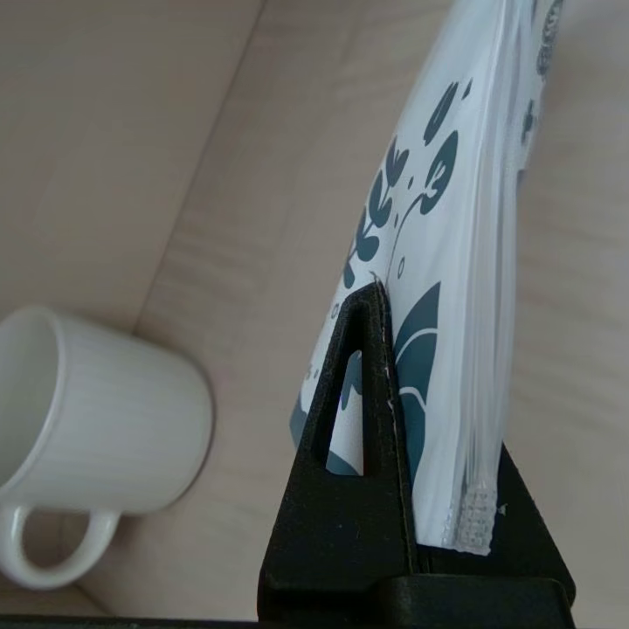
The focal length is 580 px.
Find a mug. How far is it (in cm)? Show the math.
Position in the image: (80, 418)
Opposite edges: (18, 582), (118, 333)
Size in pixels = sqrt((118 - 18)^2 + (582 - 333)^2) = 268 px
Physical size ≈ 12.1 cm
Depth = focal length * physical size / size in pixels = 580 * 12.1 / 268 = 26.2 cm
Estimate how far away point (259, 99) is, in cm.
38.9
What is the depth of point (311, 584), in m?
0.069
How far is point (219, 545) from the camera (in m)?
0.288
